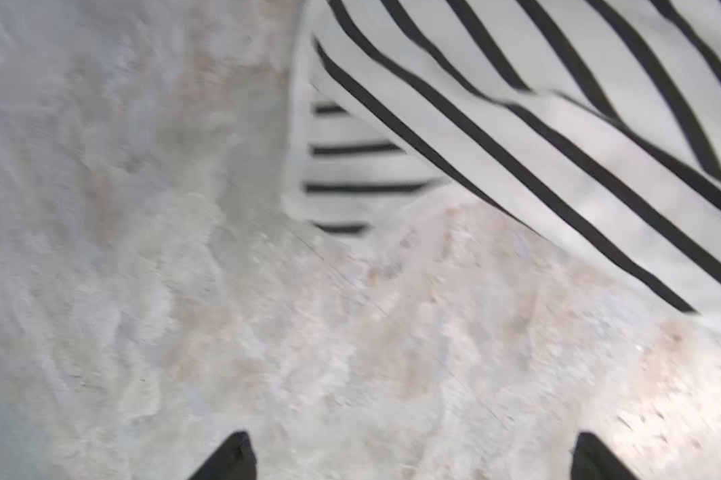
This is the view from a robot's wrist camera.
1. how far to the fabric at (672, 7) from the fingertips
Use inches.
6.6 inches.
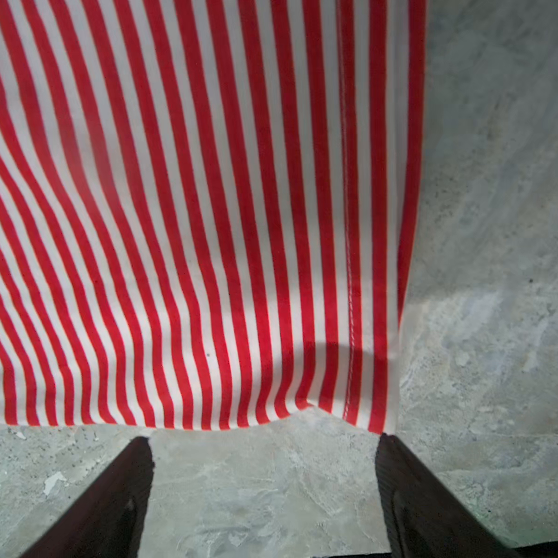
2. how far to the striped cloth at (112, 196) from the fingertips
Use inches.
3.8 inches.
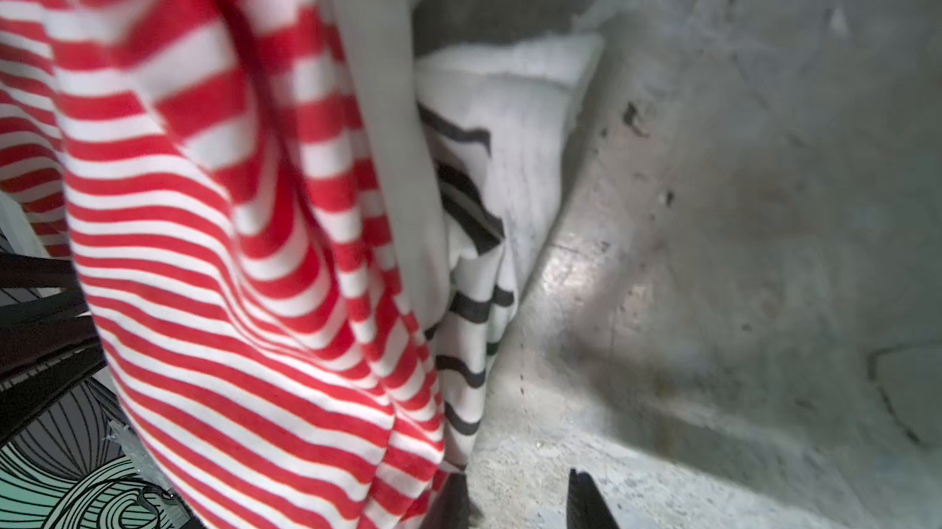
3. how far to the striped cloth at (156, 71) from the fingertips
Use inches.
3.7 inches.
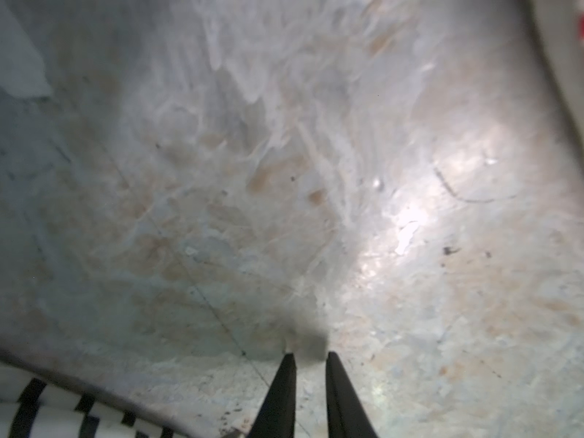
4. how far to the striped cloth at (75, 415) from the fingertips
Use inches.
3.8 inches.
